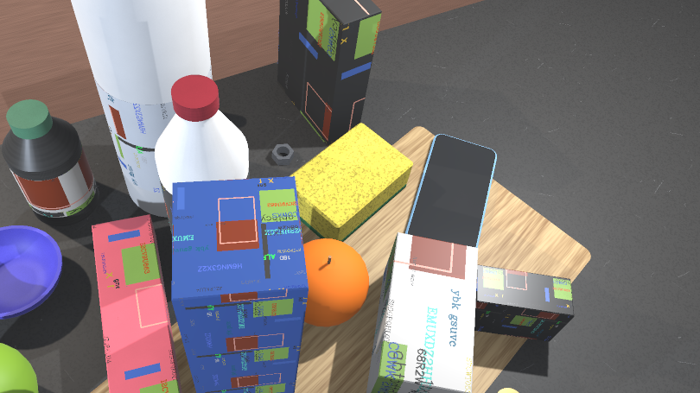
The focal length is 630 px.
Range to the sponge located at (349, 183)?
Around 59.0 centimetres.
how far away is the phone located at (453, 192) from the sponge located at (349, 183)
Around 11.6 centimetres.
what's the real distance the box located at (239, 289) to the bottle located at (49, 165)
Around 26.6 centimetres.
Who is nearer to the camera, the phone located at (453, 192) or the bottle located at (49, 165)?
The bottle.
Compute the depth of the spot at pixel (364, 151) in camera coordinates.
Around 61.3 centimetres.
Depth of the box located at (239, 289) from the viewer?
Around 33.1 centimetres.
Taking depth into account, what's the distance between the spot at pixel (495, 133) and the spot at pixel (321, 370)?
Around 33.2 centimetres.
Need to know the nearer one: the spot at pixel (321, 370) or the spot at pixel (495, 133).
The spot at pixel (321, 370).
